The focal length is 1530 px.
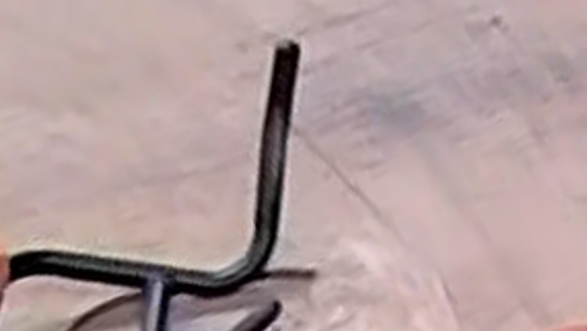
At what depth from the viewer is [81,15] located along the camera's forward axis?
155.3 centimetres

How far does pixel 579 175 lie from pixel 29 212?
1.442 feet

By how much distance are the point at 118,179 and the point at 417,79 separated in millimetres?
298

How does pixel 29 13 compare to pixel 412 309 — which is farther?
pixel 29 13

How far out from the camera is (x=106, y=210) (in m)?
1.201

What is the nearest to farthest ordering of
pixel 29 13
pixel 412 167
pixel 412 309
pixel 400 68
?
1. pixel 412 309
2. pixel 412 167
3. pixel 400 68
4. pixel 29 13

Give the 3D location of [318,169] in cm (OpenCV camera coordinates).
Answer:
(2.0, 0.3, 126.1)

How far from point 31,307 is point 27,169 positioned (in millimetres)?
206

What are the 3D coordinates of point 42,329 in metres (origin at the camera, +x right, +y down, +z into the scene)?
(-0.174, 0.115, 1.085)

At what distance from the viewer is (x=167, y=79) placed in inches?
56.72

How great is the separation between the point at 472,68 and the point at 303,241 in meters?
0.323

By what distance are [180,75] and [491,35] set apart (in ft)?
0.972

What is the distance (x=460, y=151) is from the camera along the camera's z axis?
127.3 centimetres

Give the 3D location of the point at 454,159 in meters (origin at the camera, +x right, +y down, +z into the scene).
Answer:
(0.133, -0.005, 1.262)

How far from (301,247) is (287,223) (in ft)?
0.072

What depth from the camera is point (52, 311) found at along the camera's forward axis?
1096mm

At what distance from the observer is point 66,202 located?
1.221 meters

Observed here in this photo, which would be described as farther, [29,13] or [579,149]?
[29,13]

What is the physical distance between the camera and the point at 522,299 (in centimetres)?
108.2

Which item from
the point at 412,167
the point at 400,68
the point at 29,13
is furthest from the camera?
the point at 29,13

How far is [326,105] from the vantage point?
4.423 ft

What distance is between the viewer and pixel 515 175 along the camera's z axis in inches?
48.89

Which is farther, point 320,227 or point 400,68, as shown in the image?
point 400,68
